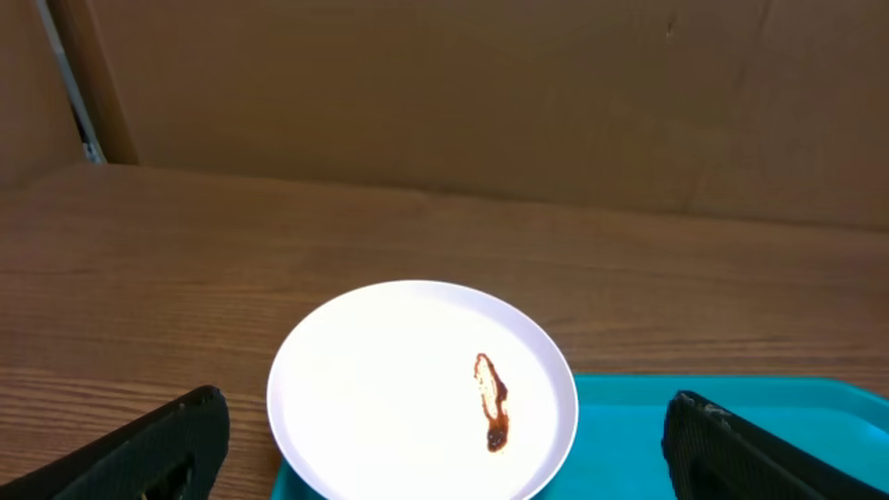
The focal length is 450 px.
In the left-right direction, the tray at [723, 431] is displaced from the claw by 5 centimetres right.
